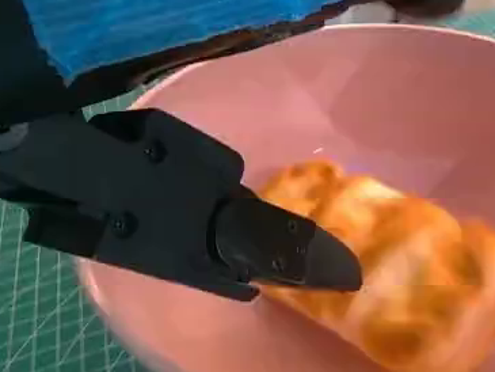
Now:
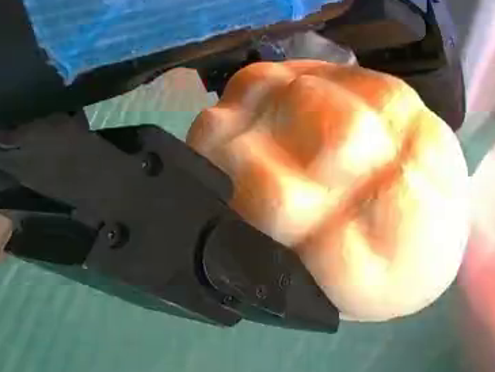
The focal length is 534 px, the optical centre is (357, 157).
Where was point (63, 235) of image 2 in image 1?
on the gripper
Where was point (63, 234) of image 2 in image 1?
on the gripper
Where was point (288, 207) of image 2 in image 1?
moved
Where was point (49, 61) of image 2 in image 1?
on the gripper
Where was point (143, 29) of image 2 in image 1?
on the gripper
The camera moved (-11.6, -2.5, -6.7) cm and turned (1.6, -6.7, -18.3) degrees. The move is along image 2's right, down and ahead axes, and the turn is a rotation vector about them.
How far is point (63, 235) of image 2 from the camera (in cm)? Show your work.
Same point in image 1: it moves with the camera, so can't triangulate
Depth by eye: about 7.4 cm
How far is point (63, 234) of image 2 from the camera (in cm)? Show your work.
Same point in image 1: it moves with the camera, so can't triangulate
Depth by eye: about 7.4 cm
